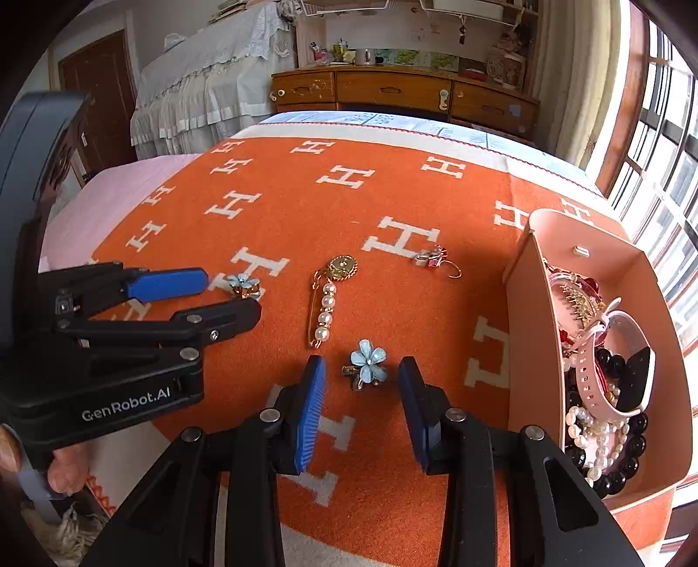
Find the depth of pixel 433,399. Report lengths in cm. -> 8.6 centimetres.
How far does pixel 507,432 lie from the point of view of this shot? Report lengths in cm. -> 7.0 centimetres.
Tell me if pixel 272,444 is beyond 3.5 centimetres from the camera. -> Yes.
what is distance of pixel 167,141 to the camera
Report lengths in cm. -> 121.7 centimetres.
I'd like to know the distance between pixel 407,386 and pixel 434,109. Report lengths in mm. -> 1162 millimetres.
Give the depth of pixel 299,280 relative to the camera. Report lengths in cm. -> 17.6 centimetres.
